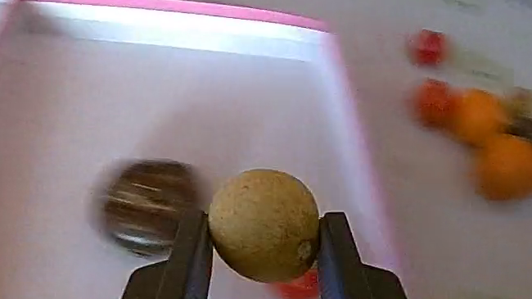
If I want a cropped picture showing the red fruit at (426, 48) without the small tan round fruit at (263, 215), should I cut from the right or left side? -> left
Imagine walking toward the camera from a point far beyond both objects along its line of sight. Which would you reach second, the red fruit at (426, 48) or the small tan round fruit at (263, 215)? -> the small tan round fruit
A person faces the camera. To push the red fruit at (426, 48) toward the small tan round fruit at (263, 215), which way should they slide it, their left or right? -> right
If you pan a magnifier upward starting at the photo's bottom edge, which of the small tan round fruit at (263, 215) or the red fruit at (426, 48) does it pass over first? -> the small tan round fruit
